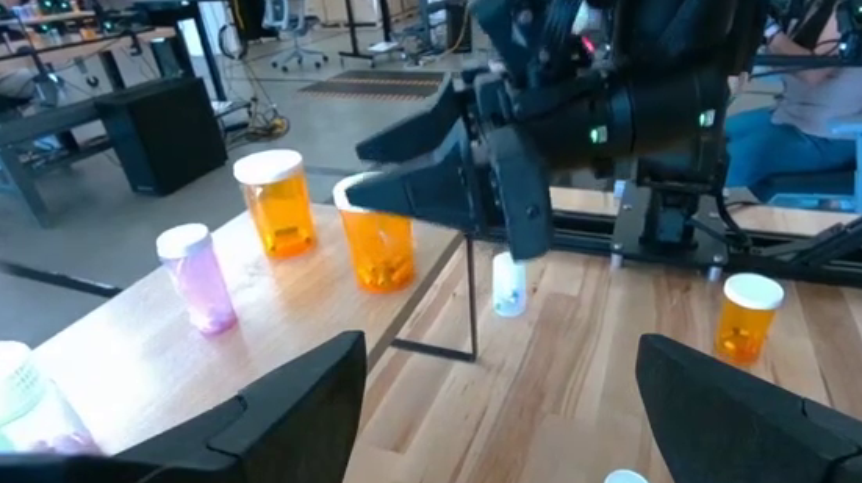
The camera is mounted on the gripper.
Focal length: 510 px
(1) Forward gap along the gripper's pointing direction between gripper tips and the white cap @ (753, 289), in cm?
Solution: 30.7 cm more.
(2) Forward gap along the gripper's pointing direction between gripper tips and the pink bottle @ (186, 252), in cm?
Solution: 16.1 cm more.
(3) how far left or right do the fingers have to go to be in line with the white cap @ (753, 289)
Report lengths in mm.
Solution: Just about 236 mm to the right.
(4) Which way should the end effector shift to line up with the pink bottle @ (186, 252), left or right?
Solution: For the pink bottle @ (186, 252), it's left.
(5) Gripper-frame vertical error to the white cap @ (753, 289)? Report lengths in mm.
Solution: For the arm to point straight at the white cap @ (753, 289), its up/down shift in the gripper's own frame is 109 mm down.
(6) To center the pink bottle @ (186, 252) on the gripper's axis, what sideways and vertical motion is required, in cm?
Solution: The gripper should go 16.1 cm to the left and 2.8 cm down.
